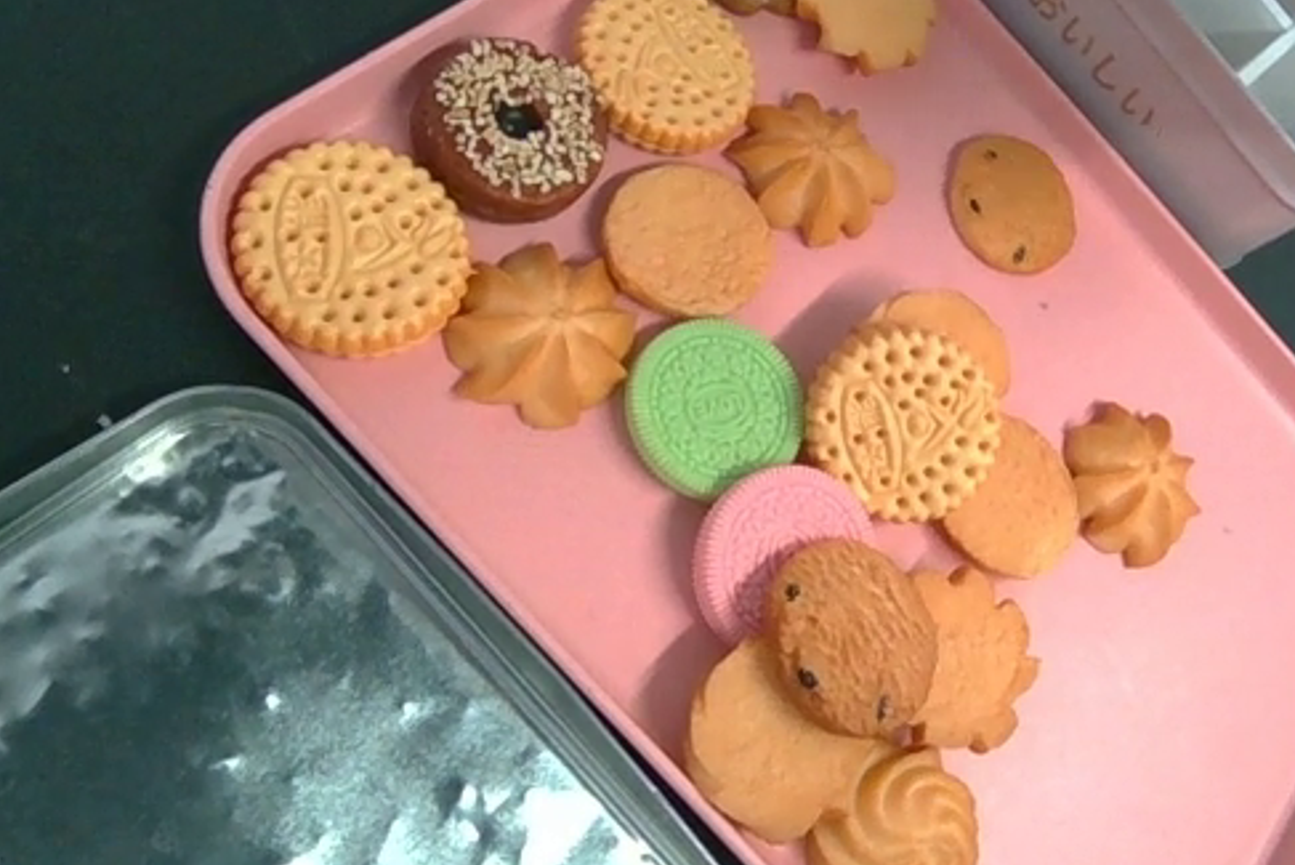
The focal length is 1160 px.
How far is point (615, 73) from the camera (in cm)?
28.5
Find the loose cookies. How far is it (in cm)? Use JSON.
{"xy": [841, 413], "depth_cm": 27.4}
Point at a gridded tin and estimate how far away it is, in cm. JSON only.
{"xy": [1160, 97], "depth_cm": 33.0}
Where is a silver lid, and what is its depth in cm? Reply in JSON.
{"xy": [70, 709], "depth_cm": 20.7}
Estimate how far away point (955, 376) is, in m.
0.282
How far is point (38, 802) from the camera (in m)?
0.201
